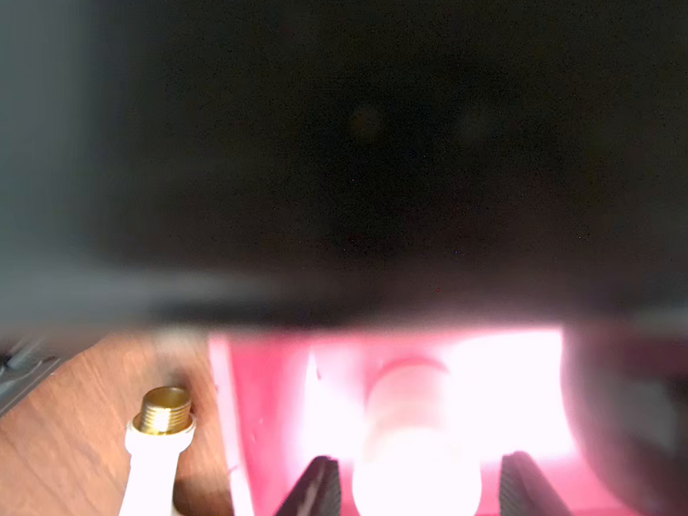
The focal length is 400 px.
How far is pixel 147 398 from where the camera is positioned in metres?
0.222

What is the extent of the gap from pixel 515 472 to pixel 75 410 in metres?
0.241

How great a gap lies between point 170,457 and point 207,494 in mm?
36

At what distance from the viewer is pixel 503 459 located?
86 millimetres

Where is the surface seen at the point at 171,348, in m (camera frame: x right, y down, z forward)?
(-0.084, 0.042, 0.230)

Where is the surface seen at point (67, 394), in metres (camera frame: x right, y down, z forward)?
(-0.139, 0.065, 0.245)

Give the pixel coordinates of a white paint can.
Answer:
(413, 484)

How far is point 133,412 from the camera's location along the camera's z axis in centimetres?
23.9

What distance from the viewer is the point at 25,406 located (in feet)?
0.825

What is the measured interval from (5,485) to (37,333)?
0.129 meters

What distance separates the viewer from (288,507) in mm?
78

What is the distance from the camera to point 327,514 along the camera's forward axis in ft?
0.270

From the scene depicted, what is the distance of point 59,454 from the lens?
0.824 ft

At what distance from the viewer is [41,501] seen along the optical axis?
0.843 feet

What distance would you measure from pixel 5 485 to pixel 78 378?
7.1cm
